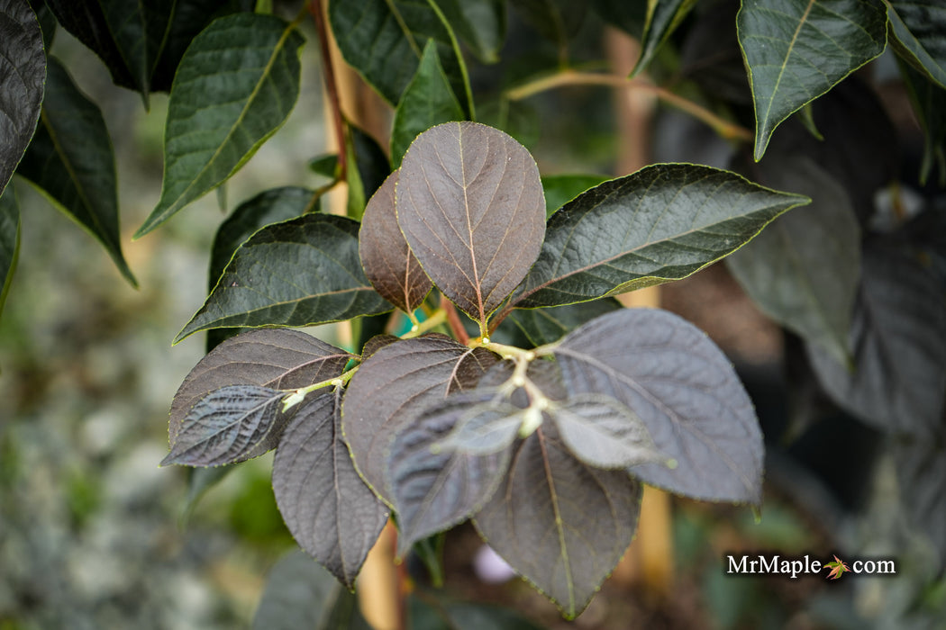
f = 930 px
Checking: how far is the plant stem at (632, 85) from my camera right now?
1: 43.4cm
2: 102.9cm
3: 66.8cm
4: 158.4cm
1: 43.4cm
What is the distance between the camera and the bronze-purple leaf at (325, 491)?
1: 26.0cm
2: 3.2cm
3: 6.4cm
4: 12.9cm
1: 26.0cm
how far away is the point at (632, 340) from the camera in this shot
1: 24.7cm
2: 66.3cm
3: 40.5cm
1: 24.7cm
The point at (557, 248) or the point at (547, 372): which one is farther away from the camera?
1: the point at (557, 248)
2: the point at (547, 372)
1: the point at (557, 248)
